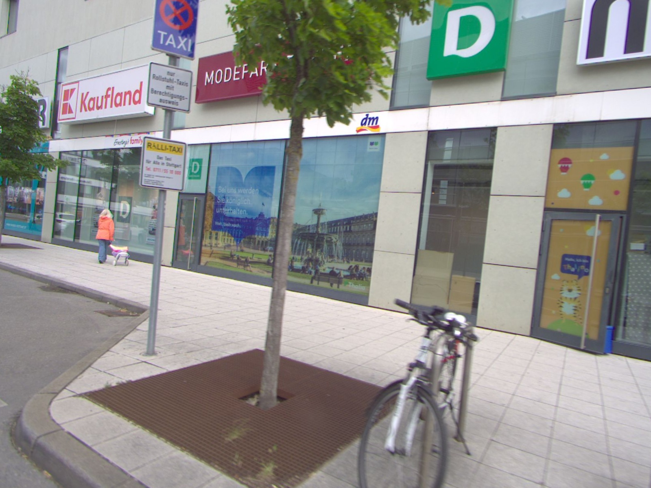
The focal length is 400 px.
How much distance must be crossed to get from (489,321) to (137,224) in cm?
1369

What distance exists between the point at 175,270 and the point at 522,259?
31.3ft

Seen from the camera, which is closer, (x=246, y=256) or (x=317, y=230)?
(x=317, y=230)

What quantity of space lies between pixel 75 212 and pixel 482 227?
1622 cm

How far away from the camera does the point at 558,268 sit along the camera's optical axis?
663 centimetres

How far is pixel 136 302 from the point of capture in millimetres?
7420

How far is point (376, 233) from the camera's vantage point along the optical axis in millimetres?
8618

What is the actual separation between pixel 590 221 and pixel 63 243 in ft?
59.1

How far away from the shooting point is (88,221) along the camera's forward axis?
17.9m

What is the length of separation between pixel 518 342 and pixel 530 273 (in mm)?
1234

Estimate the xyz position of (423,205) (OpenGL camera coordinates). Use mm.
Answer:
(2031, 754, -8245)

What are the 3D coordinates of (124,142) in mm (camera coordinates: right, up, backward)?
(-6983, 3395, -14484)

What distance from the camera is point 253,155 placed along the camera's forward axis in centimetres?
1094

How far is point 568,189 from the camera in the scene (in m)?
6.70

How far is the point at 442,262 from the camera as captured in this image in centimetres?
796

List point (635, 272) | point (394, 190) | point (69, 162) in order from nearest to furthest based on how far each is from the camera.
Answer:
1. point (635, 272)
2. point (394, 190)
3. point (69, 162)

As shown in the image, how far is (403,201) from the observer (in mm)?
8326

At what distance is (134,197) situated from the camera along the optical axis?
17.7m

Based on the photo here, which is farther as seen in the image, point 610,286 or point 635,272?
point 635,272

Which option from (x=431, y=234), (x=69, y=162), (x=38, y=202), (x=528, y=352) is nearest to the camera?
(x=528, y=352)

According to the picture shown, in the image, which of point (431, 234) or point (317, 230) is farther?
point (431, 234)

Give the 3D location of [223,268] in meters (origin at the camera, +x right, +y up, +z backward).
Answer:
(-2.84, -0.66, -11.40)

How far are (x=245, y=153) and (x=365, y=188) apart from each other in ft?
13.0
